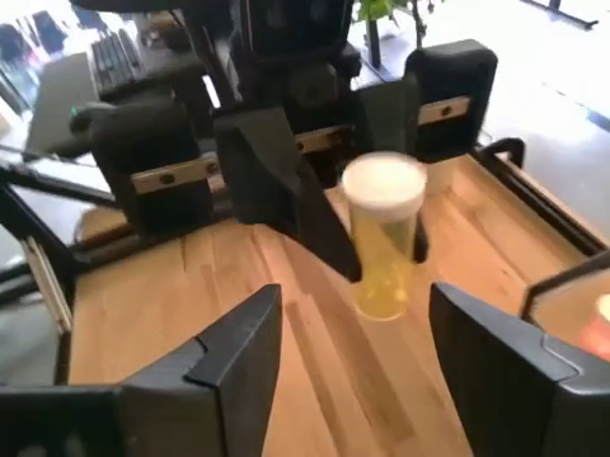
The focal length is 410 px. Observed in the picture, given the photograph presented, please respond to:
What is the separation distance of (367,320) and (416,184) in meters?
0.453

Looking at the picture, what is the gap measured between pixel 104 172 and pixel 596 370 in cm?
18.0

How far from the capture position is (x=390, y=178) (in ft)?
0.434

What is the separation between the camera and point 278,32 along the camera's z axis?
0.634 feet

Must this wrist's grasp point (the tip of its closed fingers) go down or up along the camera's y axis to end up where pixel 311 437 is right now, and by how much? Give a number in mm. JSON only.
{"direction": "down", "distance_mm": 220}

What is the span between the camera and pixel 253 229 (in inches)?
28.67

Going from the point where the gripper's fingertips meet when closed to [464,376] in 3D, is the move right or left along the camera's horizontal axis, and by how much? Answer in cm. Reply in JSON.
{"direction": "right", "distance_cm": 1.8}

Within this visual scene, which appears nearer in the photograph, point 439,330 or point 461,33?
point 439,330

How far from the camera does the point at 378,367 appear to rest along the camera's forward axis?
50.9 centimetres

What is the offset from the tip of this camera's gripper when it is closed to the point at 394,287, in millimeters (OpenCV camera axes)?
(18, 4, 44)

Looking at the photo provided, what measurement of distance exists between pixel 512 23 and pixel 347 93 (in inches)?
136.22

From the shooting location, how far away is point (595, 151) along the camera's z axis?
1879 millimetres

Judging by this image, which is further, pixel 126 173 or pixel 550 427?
pixel 126 173

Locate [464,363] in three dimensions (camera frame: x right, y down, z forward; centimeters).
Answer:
(3.4, 2.8, 8.5)

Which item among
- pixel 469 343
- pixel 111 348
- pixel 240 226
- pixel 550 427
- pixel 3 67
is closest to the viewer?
pixel 550 427

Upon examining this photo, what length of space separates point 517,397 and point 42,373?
1939 millimetres

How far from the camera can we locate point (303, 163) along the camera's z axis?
0.563 feet

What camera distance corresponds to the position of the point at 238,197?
197 mm

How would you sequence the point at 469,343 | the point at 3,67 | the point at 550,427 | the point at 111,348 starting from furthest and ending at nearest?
the point at 3,67
the point at 111,348
the point at 469,343
the point at 550,427

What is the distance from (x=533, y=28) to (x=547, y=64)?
0.544 m

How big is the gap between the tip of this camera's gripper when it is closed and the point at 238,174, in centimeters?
10.1

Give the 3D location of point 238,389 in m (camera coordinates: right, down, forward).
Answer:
(-0.011, 0.026, 0.066)

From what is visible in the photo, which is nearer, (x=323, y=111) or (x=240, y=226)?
(x=323, y=111)

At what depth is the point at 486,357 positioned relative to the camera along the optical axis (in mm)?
76

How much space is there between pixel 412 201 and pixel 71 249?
75.0 centimetres

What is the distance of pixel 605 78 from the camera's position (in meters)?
2.254

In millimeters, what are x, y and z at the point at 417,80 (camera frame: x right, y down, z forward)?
(57, -74, 204)
